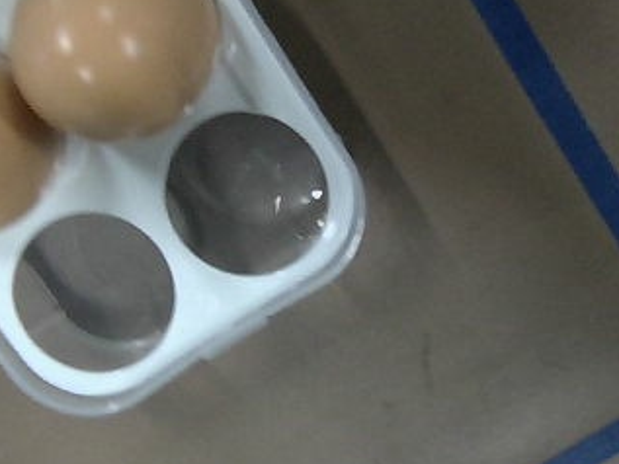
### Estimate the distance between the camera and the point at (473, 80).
24.1 cm

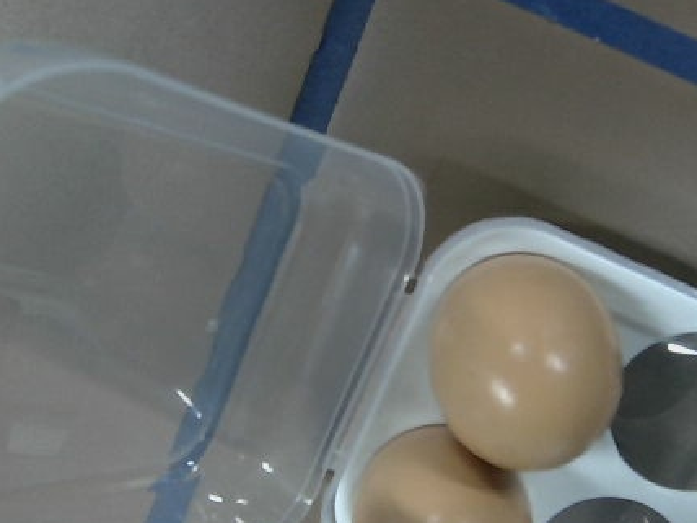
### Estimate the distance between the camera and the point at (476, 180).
20.0 cm

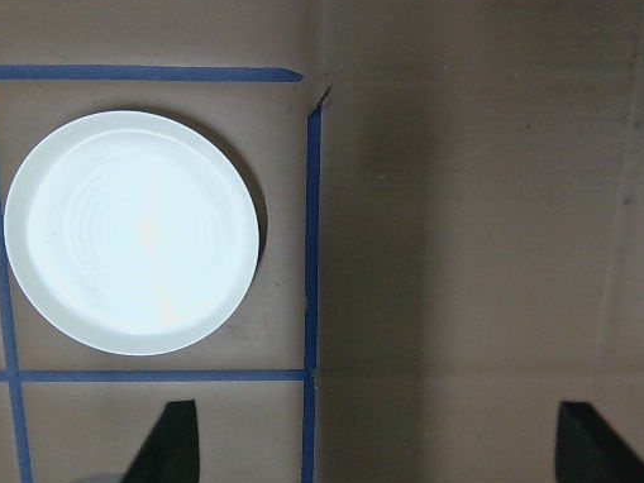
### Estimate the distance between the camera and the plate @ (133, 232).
43.9 cm

